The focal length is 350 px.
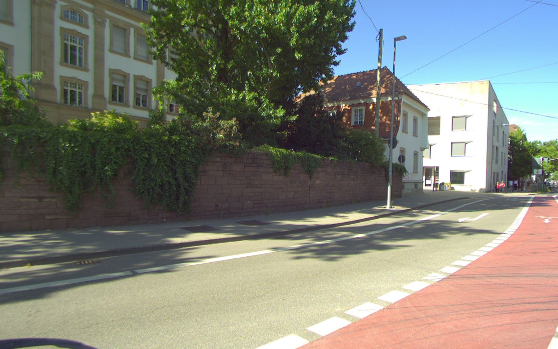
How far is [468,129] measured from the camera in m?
44.4

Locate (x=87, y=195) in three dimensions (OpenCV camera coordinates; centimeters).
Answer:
(-518, 54, 954)

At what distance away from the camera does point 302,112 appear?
18940 millimetres

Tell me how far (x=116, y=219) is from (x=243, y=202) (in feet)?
14.4

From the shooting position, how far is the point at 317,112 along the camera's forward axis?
2089 cm

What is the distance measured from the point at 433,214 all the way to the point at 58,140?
1441 cm

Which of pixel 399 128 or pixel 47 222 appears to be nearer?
pixel 47 222

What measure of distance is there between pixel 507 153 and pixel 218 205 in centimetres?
6422

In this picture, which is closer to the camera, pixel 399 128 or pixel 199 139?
pixel 199 139

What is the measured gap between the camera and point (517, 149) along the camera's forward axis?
7091 centimetres

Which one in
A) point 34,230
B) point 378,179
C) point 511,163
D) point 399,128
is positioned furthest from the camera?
point 511,163

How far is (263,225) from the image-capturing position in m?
10.8

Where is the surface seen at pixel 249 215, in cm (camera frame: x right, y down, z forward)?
(-109, 146, 1283)

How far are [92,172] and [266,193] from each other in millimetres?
6239

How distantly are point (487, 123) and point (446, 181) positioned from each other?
8.91m

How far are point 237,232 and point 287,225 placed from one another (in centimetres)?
204

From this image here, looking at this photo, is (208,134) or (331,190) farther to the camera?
(331,190)

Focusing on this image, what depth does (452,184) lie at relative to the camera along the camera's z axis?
44599 millimetres

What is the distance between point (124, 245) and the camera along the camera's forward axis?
7675 millimetres

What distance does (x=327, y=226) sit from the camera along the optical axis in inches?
468

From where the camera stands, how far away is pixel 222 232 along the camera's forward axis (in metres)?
9.48

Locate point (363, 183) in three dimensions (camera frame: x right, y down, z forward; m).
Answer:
(5.07, 0.52, 20.68)

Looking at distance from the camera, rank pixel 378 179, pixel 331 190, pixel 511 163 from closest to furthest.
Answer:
1. pixel 331 190
2. pixel 378 179
3. pixel 511 163
